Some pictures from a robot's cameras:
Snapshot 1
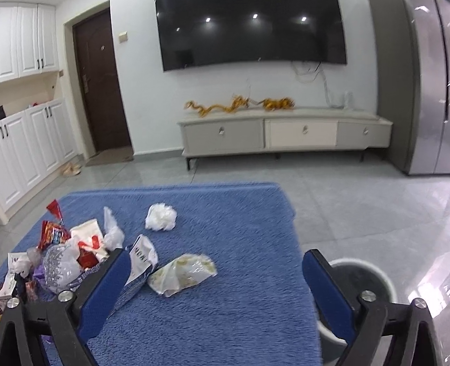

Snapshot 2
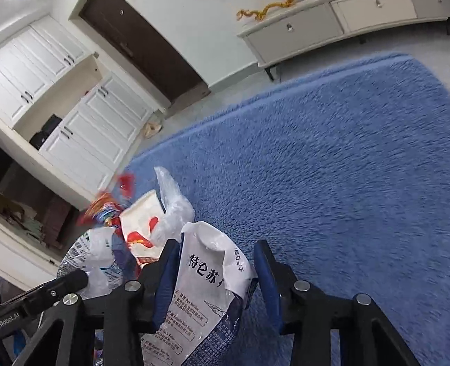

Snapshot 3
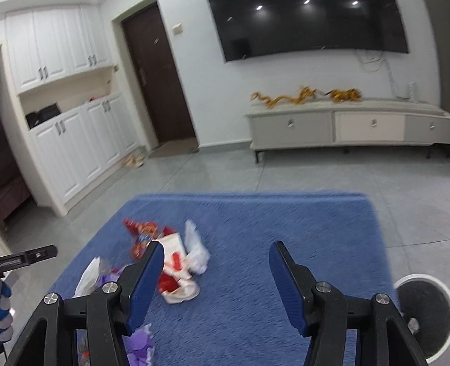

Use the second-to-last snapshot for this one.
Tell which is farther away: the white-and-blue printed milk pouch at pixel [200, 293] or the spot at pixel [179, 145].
I'd go with the spot at pixel [179, 145].
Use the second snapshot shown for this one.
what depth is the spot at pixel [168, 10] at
Depth: 123.6 cm.
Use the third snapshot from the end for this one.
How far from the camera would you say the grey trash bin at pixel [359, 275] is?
It's roughly 46.7 cm from the lens.
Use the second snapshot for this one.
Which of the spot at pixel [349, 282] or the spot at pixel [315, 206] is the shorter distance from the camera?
It looks like the spot at pixel [349, 282] is nearer.
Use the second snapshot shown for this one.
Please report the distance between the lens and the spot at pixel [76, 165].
Depth: 172.2 cm.
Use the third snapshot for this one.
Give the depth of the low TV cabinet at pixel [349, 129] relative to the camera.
131.7 cm or so.
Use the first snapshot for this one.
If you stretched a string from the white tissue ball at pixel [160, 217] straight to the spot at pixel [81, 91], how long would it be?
They're about 287.3 cm apart.
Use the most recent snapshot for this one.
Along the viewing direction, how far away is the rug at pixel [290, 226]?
Depth: 35.7 cm.
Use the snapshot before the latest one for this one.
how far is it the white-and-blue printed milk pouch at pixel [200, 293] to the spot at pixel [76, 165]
The distance is about 218.2 cm.
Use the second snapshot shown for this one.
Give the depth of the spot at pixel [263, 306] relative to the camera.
12.8 cm from the camera.
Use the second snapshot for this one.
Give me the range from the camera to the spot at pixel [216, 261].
10.9 cm from the camera.
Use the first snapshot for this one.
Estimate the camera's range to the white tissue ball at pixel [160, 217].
Estimated at 35.0 cm.
